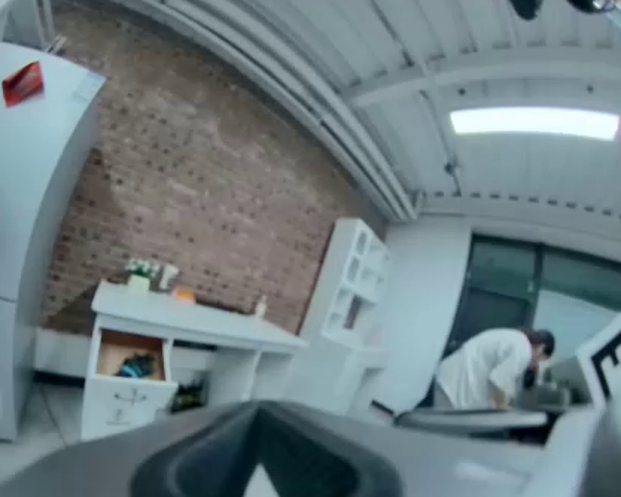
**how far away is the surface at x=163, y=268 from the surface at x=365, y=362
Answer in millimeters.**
1884 mm

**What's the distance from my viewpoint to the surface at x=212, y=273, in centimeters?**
145.3 cm

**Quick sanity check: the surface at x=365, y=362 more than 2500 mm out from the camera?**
no

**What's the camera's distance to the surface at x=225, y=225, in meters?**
1.514 m

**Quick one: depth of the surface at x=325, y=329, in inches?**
78.1 in

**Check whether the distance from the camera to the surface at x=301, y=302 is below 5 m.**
yes

